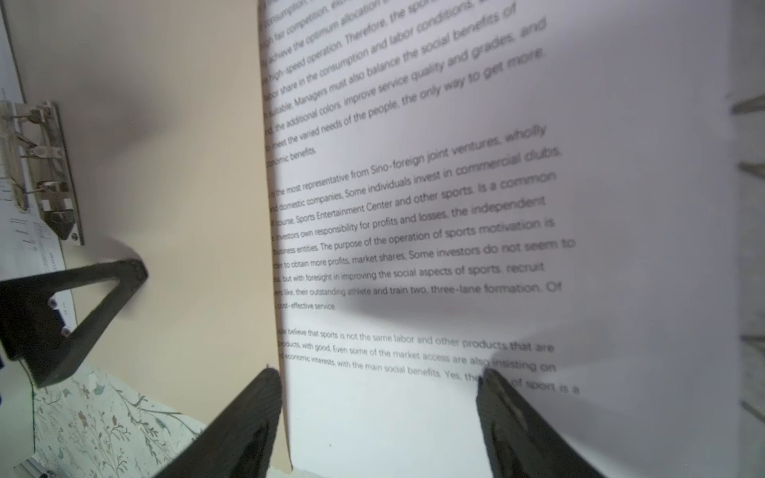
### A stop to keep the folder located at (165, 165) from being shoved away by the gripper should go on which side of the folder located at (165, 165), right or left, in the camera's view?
left

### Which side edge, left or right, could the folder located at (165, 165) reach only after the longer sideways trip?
right

